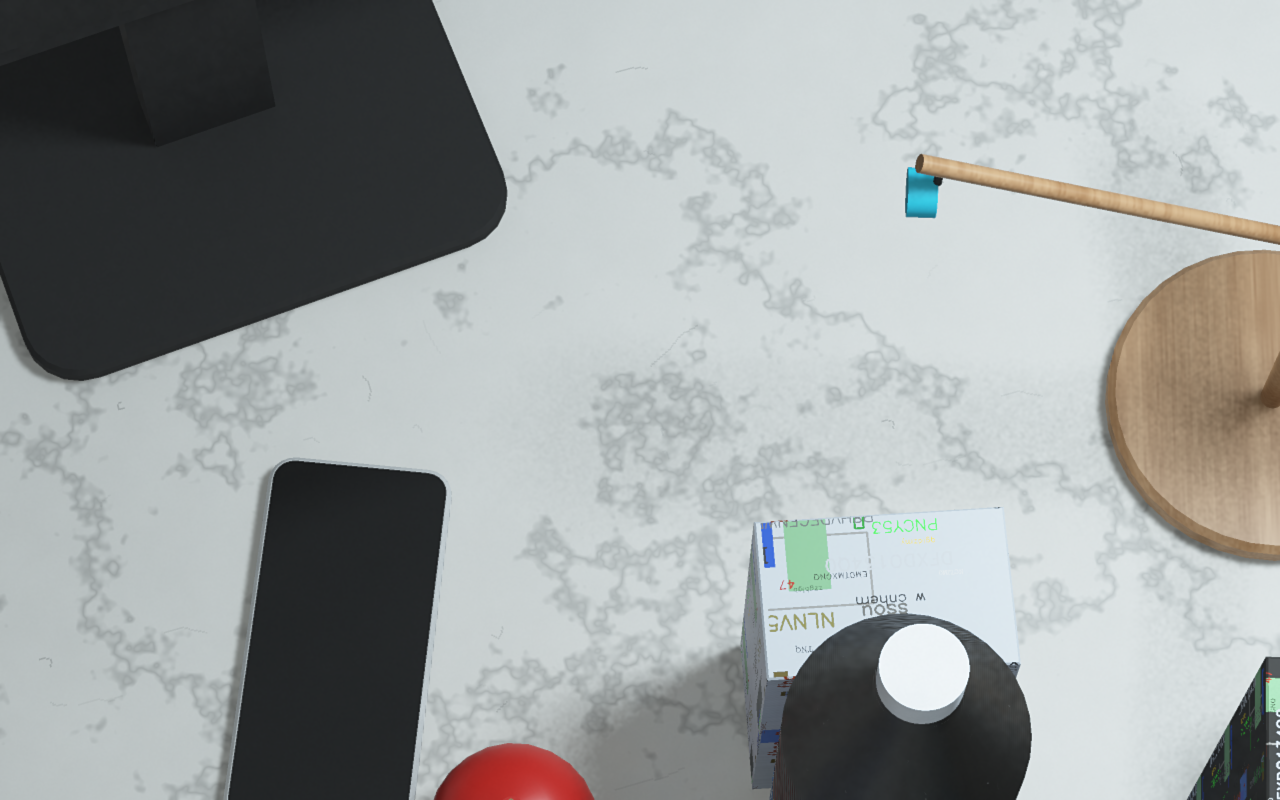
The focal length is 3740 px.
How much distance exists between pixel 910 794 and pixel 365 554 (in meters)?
0.367

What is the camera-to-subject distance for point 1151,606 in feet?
5.161

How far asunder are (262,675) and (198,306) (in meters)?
0.168

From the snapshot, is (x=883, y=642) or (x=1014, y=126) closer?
(x=883, y=642)

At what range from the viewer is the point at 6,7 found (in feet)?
4.776

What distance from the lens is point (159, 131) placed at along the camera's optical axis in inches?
63.87

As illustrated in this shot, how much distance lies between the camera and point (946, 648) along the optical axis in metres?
1.240

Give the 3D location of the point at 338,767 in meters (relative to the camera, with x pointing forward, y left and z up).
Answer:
(1.537, 0.124, -0.151)

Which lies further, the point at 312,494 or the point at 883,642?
the point at 312,494

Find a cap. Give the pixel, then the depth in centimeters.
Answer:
(920, 195), 139.3 centimeters

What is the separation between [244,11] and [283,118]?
9.6 cm

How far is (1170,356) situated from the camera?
1.599 metres

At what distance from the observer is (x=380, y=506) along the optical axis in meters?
1.578

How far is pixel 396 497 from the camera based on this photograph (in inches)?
62.18

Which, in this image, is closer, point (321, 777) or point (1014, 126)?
point (321, 777)

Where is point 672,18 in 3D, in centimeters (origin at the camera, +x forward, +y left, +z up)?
(167.1, -1.5, 17.1)

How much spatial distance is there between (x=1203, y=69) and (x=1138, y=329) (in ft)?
0.449

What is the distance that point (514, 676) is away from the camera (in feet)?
5.118
